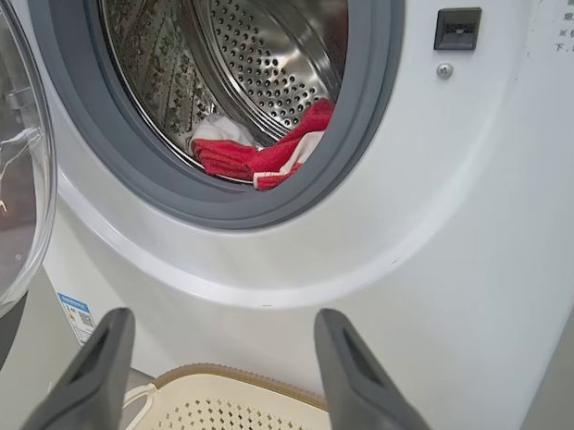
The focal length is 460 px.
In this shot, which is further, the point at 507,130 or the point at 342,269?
the point at 342,269

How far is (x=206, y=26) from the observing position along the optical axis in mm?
647

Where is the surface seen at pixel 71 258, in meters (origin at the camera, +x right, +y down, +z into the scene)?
(-0.265, 0.054, 0.523)

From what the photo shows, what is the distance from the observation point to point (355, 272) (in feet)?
1.186

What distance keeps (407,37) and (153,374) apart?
507 millimetres

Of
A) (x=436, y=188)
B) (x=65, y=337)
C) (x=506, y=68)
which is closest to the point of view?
(x=506, y=68)

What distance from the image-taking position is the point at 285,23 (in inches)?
25.79

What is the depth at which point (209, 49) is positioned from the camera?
65.5cm

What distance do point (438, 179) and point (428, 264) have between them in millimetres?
58

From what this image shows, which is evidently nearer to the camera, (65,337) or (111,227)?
(111,227)

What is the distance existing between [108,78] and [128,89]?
25mm

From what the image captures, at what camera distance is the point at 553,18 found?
0.228 metres

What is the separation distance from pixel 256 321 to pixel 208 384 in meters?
0.103

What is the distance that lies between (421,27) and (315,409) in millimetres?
330

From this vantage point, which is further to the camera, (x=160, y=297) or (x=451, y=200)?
(x=160, y=297)

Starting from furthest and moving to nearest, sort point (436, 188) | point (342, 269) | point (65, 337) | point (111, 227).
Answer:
point (65, 337) > point (111, 227) > point (342, 269) > point (436, 188)

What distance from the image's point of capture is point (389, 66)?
286mm

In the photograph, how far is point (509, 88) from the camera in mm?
255

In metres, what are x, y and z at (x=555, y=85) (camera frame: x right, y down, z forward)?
(0.126, -0.061, 0.241)

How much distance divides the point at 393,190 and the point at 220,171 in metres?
0.198

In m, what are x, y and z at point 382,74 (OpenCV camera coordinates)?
(0.055, -0.083, 0.287)

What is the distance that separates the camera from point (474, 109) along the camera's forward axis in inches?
10.82

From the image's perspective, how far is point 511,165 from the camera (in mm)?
268
